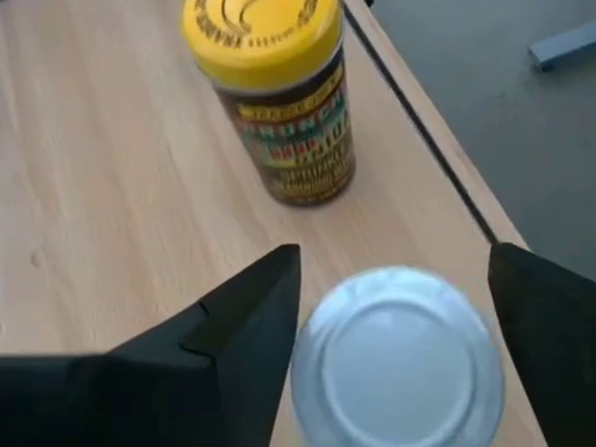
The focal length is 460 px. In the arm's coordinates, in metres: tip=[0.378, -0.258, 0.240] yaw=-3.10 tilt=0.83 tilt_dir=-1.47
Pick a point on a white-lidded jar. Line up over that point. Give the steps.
White-lidded jar: pixel (390, 354)
Where the gripper would land: (392, 337)
Gap right in the picture ≈ -0.002 m
Gap up in the picture ≈ -0.022 m
Picture right, in the arm's axes = (cos(yaw), sin(yaw)) = (cos(-3.10), sin(-3.10)) = (-0.999, -0.042)
Picture up, in the arm's axes = (-sin(yaw), cos(yaw)) = (0.042, -0.999)
Move = gap right × picture right + gap up × picture up = -0.002 × (-0.999, -0.042) + (-0.022) × (0.042, -0.999) = (0.001, 0.022) m
Target = tip + move = (0.378, -0.258) + (0.001, 0.022) = (0.379, -0.236) m
Length of the move = √(0.001² + 0.022²) = 0.022 m
Already lined up (within 0.02 m)? 0.022 ≥ 0.02, so no
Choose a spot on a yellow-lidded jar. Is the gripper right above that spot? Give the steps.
Yellow-lidded jar: pixel (274, 75)
Where the gripper would land: (392, 337)
Gap right in the picture ≈ -0.034 m
Gap up in the picture ≈ 0.058 m
Picture right, in the arm's axes = (cos(yaw), sin(yaw)) = (cos(-3.10), sin(-3.10)) = (-0.999, -0.042)
Picture up, in the arm's axes = (-sin(yaw), cos(yaw)) = (0.042, -0.999)
Move = gap right × picture right + gap up × picture up = -0.034 × (-0.999, -0.042) + 0.058 × (0.042, -0.999) = (0.036, -0.057) m
Target = tip + move = (0.378, -0.258) + (0.036, -0.057) = (0.414, -0.315) m
Length of the move = √(0.036² + (-0.057)²) = 0.067 m
Lined up (within 0.02 m)? 0.067 ≥ 0.02, so no
